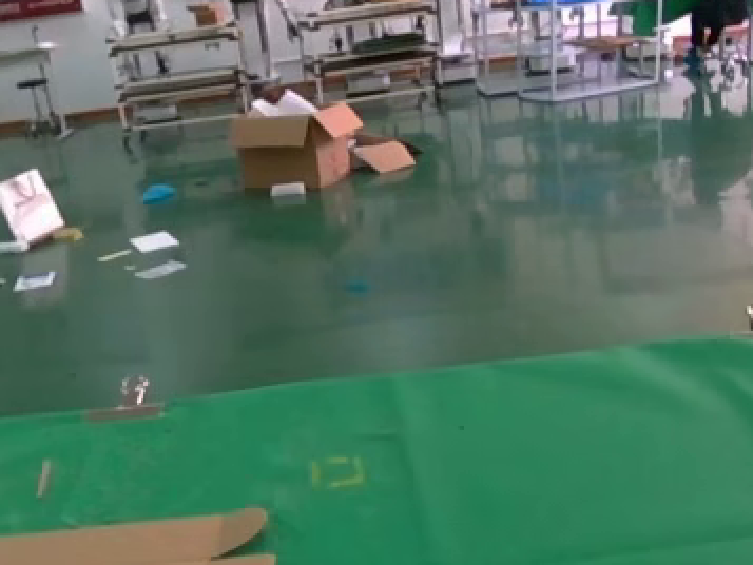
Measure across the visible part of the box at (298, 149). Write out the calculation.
Real span ~ 57.7 cm
Endpoints: (239, 157), (346, 144)
Apparent span = sqrt((346 - 239)**2 + (157 - 144)**2) = 108 px
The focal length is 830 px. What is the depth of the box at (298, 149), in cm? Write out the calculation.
Depth = focal length * real span / apparent span = 830 * 57.7 / 108 = 443.4 cm
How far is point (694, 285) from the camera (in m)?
2.924
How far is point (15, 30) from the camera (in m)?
7.004
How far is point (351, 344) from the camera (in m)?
2.751
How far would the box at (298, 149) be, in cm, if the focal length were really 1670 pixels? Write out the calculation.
Depth = focal length * real span / apparent span = 1670 * 57.7 / 108 = 892.2 cm
